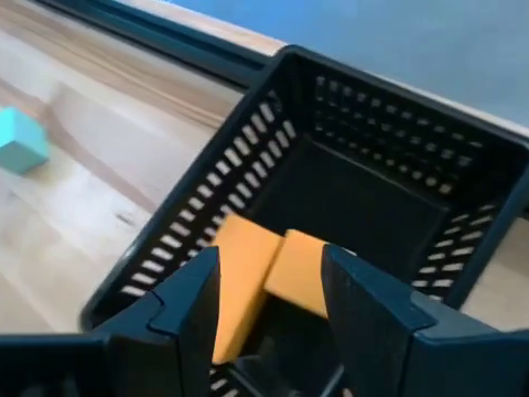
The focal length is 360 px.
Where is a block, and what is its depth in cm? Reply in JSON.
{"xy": [11, 139], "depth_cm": 23.5}
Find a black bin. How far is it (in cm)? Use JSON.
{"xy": [339, 159], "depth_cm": 19.8}
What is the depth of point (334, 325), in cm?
9.3
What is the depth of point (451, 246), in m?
0.149
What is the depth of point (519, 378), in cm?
3.8
